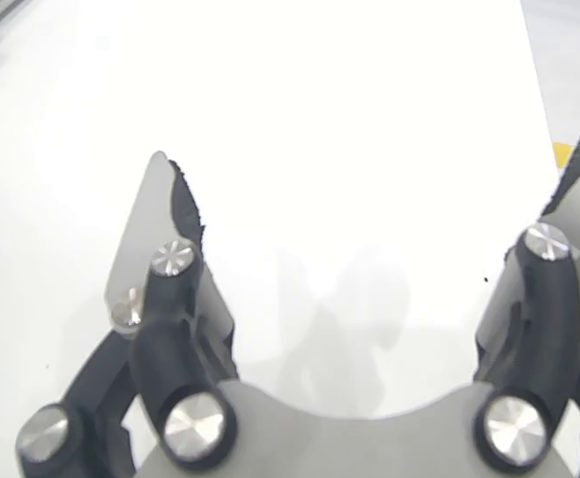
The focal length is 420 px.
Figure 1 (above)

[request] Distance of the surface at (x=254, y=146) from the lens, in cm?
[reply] approximately 24.9 cm
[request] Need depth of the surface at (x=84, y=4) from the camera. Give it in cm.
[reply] approximately 28.4 cm
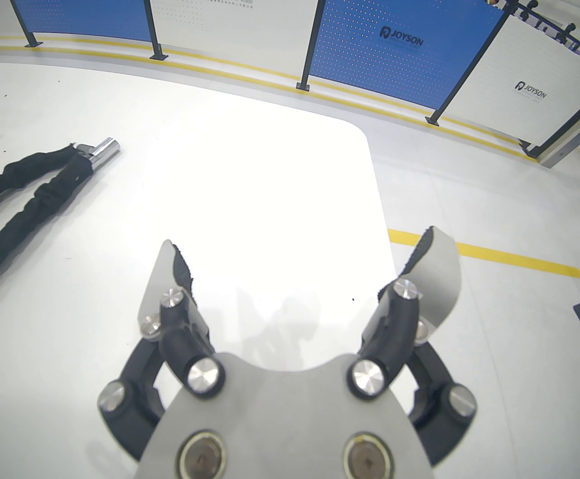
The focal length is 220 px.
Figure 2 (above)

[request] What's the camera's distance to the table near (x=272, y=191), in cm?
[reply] approximately 29.2 cm
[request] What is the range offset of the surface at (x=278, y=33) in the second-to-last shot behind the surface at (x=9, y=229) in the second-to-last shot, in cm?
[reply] approximately 5.8 cm
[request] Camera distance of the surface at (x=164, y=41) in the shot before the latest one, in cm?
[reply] approximately 27.6 cm
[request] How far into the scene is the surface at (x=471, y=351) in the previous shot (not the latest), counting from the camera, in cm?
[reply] approximately 21.0 cm
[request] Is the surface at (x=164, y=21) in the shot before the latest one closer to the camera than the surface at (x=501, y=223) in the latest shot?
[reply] yep
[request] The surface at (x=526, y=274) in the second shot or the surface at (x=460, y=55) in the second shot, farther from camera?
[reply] the surface at (x=460, y=55) in the second shot
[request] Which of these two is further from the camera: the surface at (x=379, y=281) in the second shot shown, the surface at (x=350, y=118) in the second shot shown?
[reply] the surface at (x=350, y=118) in the second shot shown
